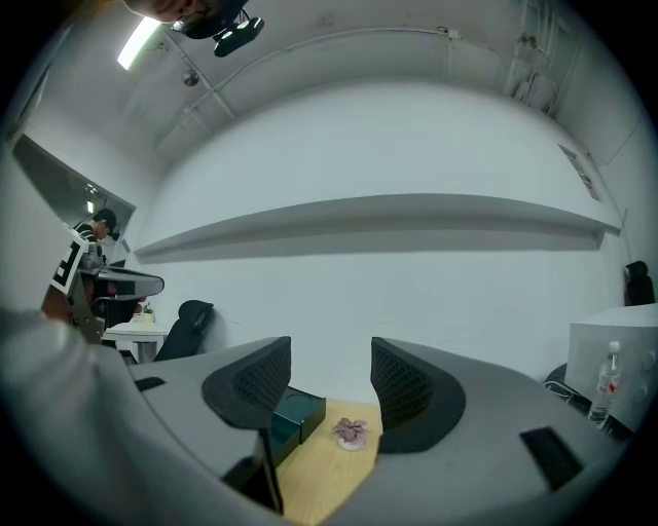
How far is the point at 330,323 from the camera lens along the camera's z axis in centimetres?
58.8

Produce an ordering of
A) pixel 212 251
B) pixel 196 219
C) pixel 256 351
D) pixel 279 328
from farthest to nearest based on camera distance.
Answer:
pixel 212 251
pixel 196 219
pixel 279 328
pixel 256 351

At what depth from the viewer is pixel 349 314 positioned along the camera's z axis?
0.580m

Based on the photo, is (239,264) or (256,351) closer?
(256,351)

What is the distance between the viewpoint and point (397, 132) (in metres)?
0.601

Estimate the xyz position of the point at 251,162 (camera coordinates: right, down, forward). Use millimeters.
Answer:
(-475, -606, 802)

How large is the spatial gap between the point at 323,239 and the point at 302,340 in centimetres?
44.7

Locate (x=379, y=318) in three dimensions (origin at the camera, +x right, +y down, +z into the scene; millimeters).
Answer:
(192, 217, 548)

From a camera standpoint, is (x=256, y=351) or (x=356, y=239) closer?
(x=256, y=351)

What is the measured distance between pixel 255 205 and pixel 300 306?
1.638 feet

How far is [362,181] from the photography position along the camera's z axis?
1.798ft

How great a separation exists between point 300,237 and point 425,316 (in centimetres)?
63.6

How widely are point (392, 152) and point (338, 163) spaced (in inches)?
9.44

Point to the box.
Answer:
(292, 417)

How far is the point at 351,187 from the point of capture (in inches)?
21.72

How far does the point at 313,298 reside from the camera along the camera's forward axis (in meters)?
0.636

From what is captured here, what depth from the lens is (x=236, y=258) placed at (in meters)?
0.817

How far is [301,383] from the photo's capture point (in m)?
0.538
